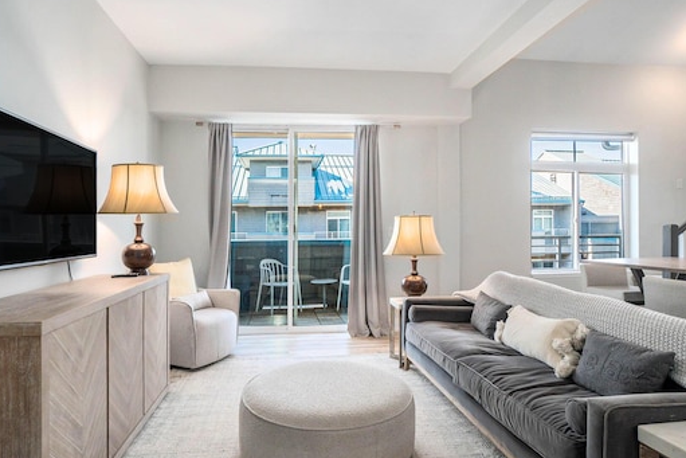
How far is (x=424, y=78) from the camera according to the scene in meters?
4.51

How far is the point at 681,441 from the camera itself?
1.23m

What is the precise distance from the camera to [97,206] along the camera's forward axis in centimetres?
287

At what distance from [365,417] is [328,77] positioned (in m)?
3.41

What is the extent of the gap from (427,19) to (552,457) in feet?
10.1

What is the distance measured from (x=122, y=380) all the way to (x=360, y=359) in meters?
2.12

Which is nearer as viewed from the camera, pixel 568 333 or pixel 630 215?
pixel 568 333

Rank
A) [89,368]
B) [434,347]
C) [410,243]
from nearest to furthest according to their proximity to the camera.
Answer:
[89,368] < [434,347] < [410,243]

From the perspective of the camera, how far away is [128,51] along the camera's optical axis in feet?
11.8

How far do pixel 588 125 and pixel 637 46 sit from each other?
894 millimetres

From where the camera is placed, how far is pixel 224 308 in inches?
154

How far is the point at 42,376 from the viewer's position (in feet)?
4.34

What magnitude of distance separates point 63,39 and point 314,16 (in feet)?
5.64

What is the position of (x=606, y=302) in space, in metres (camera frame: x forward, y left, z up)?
(2.29, -1.36, -0.39)

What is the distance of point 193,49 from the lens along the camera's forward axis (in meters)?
3.82

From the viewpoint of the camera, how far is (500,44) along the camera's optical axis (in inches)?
139

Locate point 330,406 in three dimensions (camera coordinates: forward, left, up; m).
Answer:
(1.86, 0.05, -0.77)

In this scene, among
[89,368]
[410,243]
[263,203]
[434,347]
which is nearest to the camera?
[89,368]

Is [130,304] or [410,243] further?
[410,243]

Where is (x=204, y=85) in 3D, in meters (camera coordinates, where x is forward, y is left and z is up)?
(4.18, 1.34, 1.38)

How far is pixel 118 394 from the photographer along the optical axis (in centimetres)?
201

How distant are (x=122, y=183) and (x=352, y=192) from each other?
8.39 feet

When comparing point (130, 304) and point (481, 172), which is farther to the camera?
point (481, 172)
